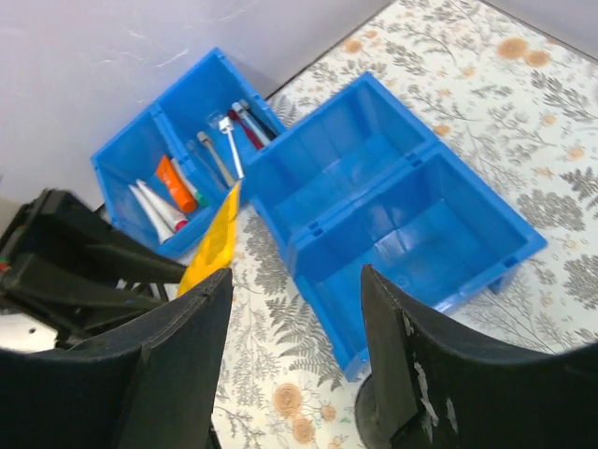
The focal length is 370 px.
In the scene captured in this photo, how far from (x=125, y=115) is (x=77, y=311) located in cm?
48.7

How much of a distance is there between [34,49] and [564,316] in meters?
0.760

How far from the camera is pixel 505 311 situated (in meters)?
0.419

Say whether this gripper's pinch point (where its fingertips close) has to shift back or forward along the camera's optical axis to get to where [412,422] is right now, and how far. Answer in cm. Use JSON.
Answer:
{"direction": "back", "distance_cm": 6.8}

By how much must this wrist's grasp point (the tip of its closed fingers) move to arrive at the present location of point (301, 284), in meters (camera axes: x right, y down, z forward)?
(0.004, 0.053, 0.321)

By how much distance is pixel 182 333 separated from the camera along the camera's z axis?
0.086 metres

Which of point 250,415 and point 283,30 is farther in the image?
point 283,30

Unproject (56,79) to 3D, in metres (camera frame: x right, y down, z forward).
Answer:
(-0.370, -0.226, 0.552)

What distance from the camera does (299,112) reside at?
65.5 cm

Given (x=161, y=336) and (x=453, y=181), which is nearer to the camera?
(x=161, y=336)

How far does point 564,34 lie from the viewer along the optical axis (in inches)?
20.35

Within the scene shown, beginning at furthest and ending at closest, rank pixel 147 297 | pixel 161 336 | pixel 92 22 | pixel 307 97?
pixel 307 97 → pixel 92 22 → pixel 147 297 → pixel 161 336

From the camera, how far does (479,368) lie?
5.1cm

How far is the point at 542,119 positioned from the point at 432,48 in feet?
0.705

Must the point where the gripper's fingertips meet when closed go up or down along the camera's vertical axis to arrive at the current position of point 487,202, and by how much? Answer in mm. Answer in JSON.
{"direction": "up", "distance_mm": 45}

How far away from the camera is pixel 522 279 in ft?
1.392

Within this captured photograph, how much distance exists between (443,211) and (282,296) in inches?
9.92

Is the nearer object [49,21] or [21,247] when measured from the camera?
[21,247]

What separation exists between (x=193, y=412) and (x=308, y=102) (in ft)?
2.048

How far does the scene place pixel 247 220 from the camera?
0.611m

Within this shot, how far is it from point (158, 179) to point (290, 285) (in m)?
0.369

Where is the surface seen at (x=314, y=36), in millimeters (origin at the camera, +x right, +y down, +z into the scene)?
(29, -370, 704)

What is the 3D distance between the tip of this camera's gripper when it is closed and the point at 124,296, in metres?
0.165

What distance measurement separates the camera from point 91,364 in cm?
4.9

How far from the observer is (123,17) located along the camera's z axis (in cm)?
53.5

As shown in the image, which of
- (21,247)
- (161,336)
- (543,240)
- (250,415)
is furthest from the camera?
(250,415)

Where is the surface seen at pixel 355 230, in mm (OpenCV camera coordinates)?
(68, 2, 449)
